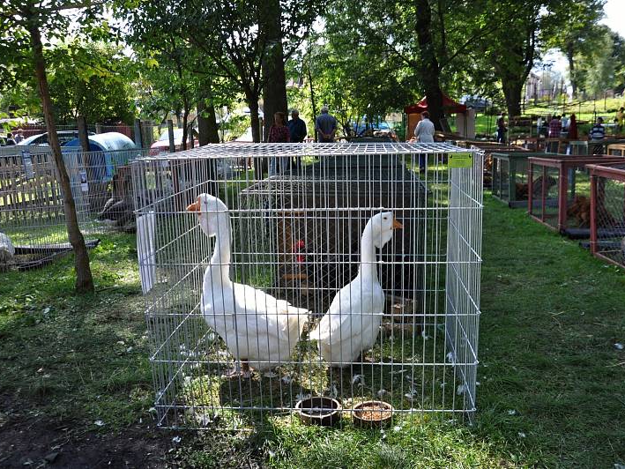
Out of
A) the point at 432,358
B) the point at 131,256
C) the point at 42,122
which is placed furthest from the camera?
the point at 42,122

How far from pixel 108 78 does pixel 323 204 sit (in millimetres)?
3093

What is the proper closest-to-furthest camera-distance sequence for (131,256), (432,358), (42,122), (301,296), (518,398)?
(518,398) → (432,358) → (301,296) → (131,256) → (42,122)

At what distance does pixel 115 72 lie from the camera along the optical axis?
6.52m

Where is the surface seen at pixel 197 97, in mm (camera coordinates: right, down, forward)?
(-2253, -2698, 10829)

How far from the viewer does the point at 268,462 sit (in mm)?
3212

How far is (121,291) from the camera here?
6405 millimetres

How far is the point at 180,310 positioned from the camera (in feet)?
15.8

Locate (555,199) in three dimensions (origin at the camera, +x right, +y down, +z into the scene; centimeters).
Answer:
(465, -66, 1035)

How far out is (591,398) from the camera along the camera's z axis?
3.71 metres

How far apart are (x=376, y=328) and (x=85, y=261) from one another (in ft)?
12.4

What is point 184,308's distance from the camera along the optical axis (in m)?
4.19

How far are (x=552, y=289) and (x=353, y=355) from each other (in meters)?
3.01

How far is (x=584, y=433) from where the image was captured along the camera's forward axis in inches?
131

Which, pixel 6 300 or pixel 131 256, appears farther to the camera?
pixel 131 256

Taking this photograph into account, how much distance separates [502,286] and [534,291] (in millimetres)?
347

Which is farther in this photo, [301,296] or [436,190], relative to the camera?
[301,296]

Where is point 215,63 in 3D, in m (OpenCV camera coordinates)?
(-1.77, -3.13, 10.08)

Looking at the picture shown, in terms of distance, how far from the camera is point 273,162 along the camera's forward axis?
6.54 meters

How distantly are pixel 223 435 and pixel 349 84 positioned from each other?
65.1ft

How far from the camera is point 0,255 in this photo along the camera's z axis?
7.55 metres

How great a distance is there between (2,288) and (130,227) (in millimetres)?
3450

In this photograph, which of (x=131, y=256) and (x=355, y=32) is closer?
(x=131, y=256)
